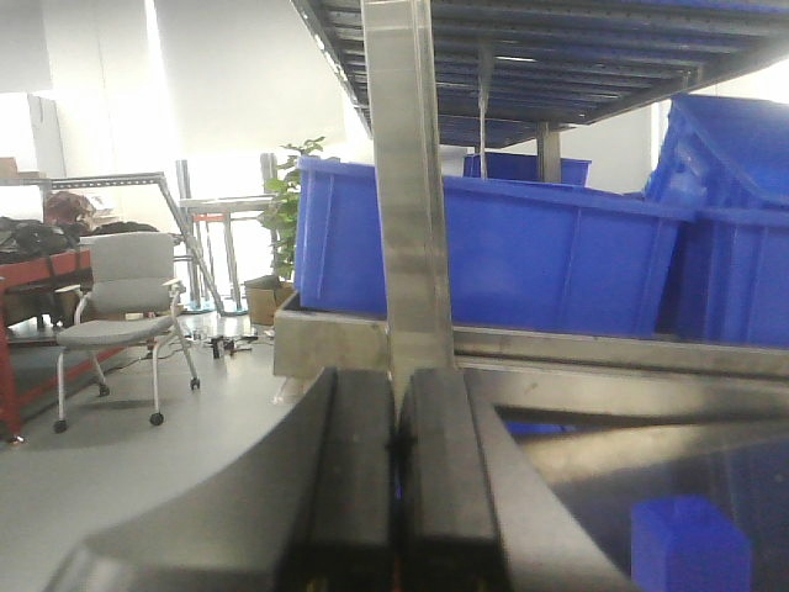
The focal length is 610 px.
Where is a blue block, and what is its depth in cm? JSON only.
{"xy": [688, 548], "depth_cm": 31.2}
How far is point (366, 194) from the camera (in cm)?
67.0
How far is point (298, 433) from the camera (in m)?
0.09
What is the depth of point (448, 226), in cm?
70.0
